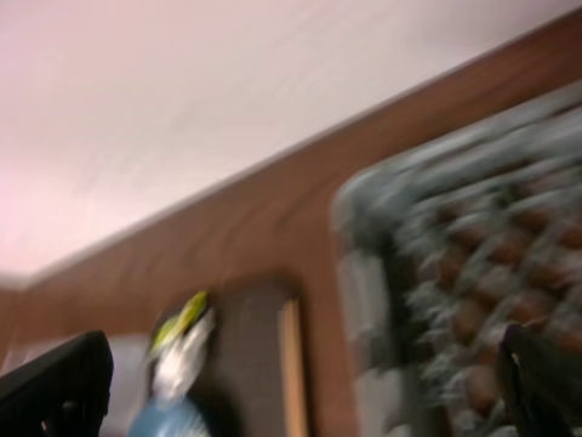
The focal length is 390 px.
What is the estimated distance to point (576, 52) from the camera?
34.9 cm

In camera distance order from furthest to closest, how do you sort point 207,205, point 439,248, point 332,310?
point 207,205 → point 332,310 → point 439,248

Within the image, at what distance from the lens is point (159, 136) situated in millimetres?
511

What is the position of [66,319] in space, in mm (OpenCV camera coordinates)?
(-500, 225, 879)

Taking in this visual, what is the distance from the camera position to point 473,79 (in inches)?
16.03

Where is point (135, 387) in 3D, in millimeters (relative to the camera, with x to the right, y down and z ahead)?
(-253, 275, 641)

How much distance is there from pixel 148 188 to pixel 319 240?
12.69 inches

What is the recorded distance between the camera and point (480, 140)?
0.30 m

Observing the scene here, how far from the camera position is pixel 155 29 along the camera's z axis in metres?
0.36

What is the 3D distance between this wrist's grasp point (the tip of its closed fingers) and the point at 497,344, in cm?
29.3

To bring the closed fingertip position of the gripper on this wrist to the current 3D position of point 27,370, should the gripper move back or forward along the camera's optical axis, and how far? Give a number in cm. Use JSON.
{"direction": "back", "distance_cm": 2.3}

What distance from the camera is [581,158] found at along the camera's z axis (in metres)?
0.31

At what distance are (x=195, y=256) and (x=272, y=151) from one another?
215mm

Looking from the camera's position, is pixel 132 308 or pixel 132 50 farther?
pixel 132 308

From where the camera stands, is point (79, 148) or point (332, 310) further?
point (79, 148)

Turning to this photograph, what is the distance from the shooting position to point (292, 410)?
44.6 centimetres

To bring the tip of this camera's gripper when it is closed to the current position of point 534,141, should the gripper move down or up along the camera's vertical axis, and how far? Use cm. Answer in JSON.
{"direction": "up", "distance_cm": 9.4}

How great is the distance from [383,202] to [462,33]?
0.18 metres

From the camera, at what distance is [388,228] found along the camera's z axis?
0.39 meters

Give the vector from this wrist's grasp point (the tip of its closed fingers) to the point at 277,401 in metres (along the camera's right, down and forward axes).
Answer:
(-0.018, 0.181, 0.370)

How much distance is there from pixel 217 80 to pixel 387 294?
28.2 cm

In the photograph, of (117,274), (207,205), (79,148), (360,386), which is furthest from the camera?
(117,274)

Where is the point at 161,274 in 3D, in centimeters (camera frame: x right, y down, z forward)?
(-22.3, 9.8, 68.4)

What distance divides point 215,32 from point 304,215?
240 millimetres

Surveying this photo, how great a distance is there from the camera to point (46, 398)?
0.239 feet

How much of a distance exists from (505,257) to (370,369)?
0.510ft

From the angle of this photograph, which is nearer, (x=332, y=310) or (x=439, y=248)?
(x=439, y=248)
